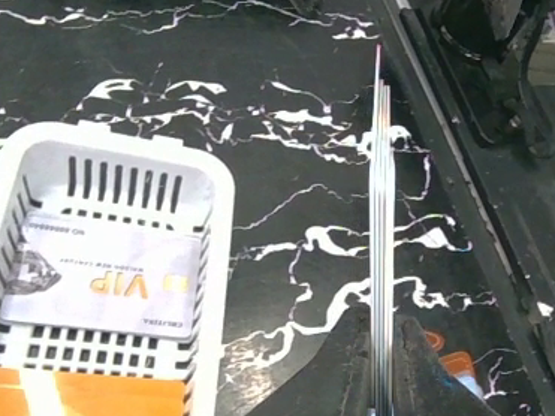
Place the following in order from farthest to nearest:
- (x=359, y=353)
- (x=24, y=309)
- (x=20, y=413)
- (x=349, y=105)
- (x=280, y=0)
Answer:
1. (x=280, y=0)
2. (x=349, y=105)
3. (x=24, y=309)
4. (x=20, y=413)
5. (x=359, y=353)

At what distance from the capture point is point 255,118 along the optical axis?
1.373ft

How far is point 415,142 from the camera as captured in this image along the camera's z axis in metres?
0.443

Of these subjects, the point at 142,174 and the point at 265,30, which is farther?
the point at 265,30

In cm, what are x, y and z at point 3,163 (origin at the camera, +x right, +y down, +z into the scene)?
(-12.2, -1.9, 32.0)

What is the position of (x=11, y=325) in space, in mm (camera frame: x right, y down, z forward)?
(-122, 55, 322)

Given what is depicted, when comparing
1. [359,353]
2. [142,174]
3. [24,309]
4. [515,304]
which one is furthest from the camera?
[515,304]

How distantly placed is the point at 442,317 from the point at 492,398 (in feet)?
0.185

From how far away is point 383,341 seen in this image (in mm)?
121

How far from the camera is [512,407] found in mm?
360

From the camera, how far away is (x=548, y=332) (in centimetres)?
39.6

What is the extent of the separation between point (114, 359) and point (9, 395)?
4.7 centimetres

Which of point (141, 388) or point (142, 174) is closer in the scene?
point (141, 388)

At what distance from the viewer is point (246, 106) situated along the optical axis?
0.422 metres

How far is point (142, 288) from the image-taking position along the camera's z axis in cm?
33.8

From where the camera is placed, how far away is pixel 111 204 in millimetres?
365

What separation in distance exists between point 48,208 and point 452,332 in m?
0.233

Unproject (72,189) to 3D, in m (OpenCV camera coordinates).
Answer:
(-0.104, -0.009, 0.361)

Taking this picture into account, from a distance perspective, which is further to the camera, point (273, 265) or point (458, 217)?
point (458, 217)

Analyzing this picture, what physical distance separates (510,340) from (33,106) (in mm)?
309

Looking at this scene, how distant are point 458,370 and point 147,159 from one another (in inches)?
7.83

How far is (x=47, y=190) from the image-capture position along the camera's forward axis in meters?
0.356

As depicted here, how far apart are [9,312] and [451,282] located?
0.242 m
